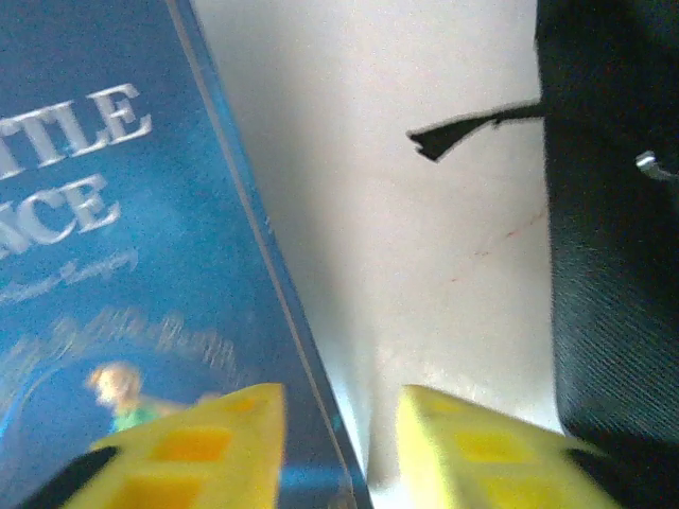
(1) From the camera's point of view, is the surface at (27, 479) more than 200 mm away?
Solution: No
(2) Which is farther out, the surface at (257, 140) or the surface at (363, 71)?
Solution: The surface at (257, 140)
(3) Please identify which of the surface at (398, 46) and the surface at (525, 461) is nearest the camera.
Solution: The surface at (525, 461)
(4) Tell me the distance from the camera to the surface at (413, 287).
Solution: Roughly 136 mm
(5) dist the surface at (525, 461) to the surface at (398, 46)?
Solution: Roughly 109 mm
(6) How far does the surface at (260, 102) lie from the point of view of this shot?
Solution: Roughly 147 mm
